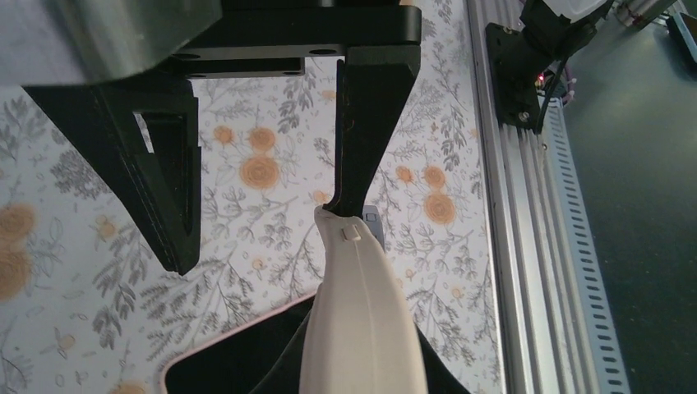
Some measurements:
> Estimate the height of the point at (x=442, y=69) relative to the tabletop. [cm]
0.0 cm
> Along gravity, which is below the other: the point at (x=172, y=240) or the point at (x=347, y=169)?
the point at (x=172, y=240)
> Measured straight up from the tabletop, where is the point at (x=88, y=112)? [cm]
23.4 cm
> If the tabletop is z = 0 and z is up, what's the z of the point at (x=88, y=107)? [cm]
23.6 cm
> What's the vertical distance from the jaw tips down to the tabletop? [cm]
23.5 cm
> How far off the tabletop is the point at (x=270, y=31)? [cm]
26.5 cm
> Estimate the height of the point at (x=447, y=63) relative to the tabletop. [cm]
0.0 cm
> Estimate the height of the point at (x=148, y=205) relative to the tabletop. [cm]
20.7 cm
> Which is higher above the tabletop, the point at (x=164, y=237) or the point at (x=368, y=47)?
the point at (x=368, y=47)
